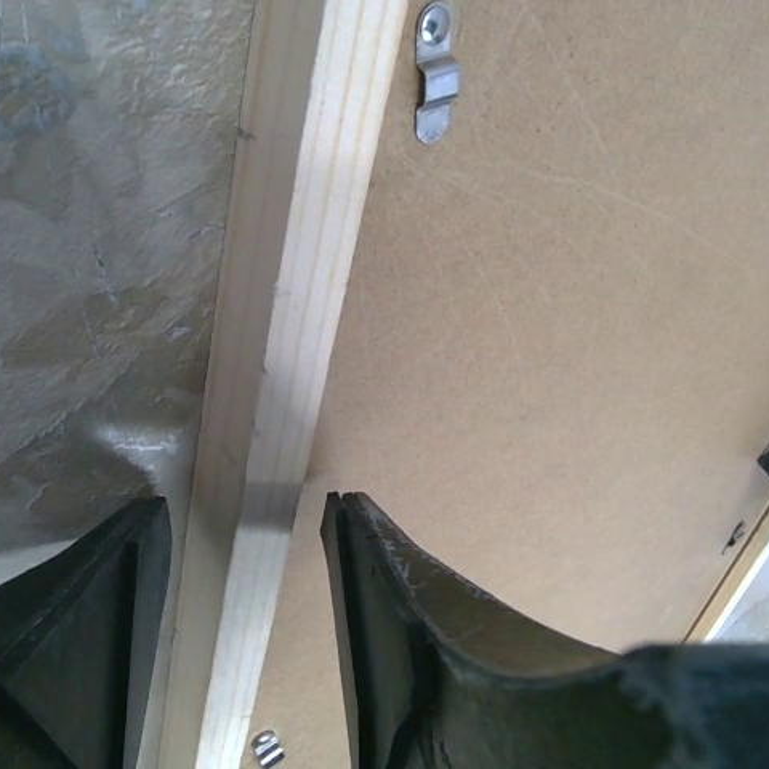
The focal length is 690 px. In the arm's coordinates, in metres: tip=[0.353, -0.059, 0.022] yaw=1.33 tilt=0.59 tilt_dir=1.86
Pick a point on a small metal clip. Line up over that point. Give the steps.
Small metal clip: pixel (438, 64)
Where the gripper would land: (249, 507)
Offset right in the image ~ 0.044 m
Offset up in the image ~ 0.084 m
Image right, in the arm's axes = (cos(yaw), sin(yaw)) = (cos(1.33), sin(1.33)) = (0.238, 0.971)
Image up, in the arm's axes = (-sin(yaw), cos(yaw)) = (-0.971, 0.238)
Move = offset right * image right + offset up * image up = 0.044 * (0.238, 0.971) + 0.084 * (-0.971, 0.238) = (-0.071, 0.063) m
New position = tip + move = (0.353, -0.059) + (-0.071, 0.063) = (0.282, 0.004) m
Distance to move = sqrt((-0.071)**2 + 0.063**2) = 0.095 m
Lined up to begin with (within 0.02 m)? 0.095 >= 0.02, so no
